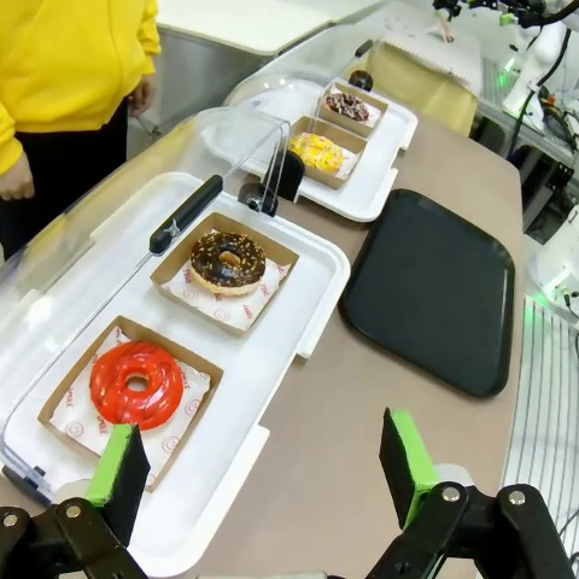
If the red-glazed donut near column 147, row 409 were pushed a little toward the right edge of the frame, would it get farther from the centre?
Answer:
no
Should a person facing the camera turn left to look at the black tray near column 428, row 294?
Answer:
yes
